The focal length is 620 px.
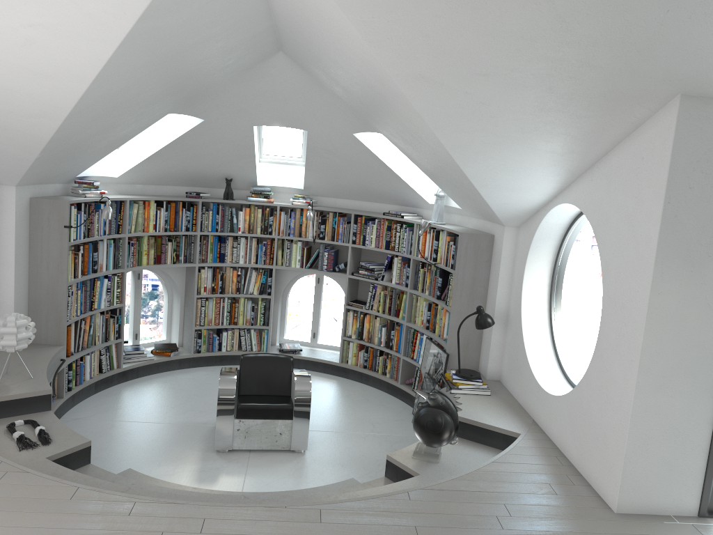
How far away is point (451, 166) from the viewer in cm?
468

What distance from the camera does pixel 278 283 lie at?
315 inches

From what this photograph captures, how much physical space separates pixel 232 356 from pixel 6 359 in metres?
2.82

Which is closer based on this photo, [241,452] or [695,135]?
[695,135]

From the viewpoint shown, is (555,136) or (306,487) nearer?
(555,136)

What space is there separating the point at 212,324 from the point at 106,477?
11.2 ft

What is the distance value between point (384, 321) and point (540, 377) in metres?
2.60

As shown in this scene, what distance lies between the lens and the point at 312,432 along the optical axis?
602 cm

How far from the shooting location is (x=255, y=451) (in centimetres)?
553

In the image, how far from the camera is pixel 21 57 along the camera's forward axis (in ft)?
10.9

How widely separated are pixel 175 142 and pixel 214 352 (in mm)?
2666

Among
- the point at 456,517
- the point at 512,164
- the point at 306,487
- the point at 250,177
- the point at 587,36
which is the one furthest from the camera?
the point at 250,177

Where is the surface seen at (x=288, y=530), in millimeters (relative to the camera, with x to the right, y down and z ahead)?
(-355, 1470, 3225)

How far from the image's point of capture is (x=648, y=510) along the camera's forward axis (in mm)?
3702

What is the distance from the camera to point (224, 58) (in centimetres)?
468

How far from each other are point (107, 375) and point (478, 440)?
158 inches

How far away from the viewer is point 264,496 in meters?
4.17

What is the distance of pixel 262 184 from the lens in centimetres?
767

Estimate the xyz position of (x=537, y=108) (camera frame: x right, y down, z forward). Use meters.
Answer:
(1.05, -0.82, 3.59)

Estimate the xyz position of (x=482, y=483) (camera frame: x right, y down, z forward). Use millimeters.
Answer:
(797, 1481, 3894)

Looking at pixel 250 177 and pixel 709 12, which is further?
pixel 250 177

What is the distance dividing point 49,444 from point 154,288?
23.0m

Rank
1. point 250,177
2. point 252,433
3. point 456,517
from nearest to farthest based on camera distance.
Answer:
1. point 456,517
2. point 252,433
3. point 250,177
